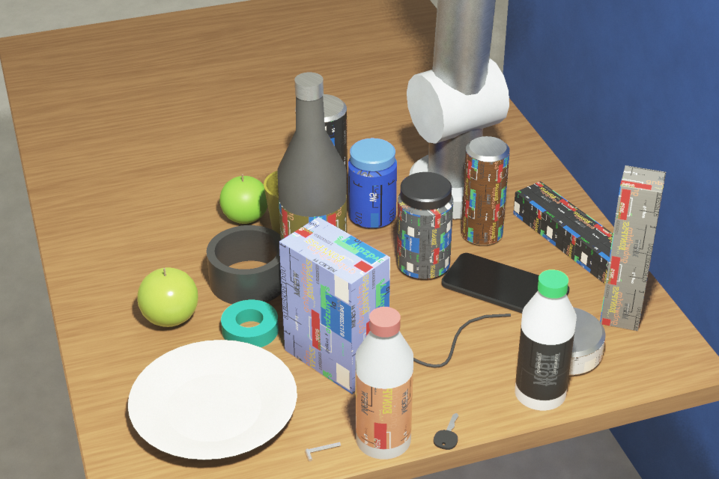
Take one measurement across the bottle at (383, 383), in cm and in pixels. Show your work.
Real size ≈ 5.6 cm
Endpoints: (356, 383), (412, 383)
Apparent size = 412 − 356 = 56 px
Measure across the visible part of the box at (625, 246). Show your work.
Real size ≈ 4.4 cm
Endpoints: (611, 244), (652, 251)
Apparent size = √((652 − 611)² + (251 − 244)²) = 42 px
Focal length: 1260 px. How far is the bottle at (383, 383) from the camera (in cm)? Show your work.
Depth = focal length × real size / apparent size = 1260 × 5.6 / 56 = 126.0 cm
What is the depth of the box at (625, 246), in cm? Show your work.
Depth = focal length × real size / apparent size = 1260 × 4.4 / 42 = 132.0 cm
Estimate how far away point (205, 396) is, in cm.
136.9
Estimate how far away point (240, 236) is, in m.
1.537
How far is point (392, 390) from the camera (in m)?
1.243
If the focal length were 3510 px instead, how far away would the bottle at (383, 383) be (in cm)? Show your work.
Depth = focal length × real size / apparent size = 3510 × 5.6 / 56 = 351.0 cm
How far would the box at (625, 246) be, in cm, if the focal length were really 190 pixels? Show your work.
Depth = focal length × real size / apparent size = 190 × 4.4 / 42 = 19.9 cm
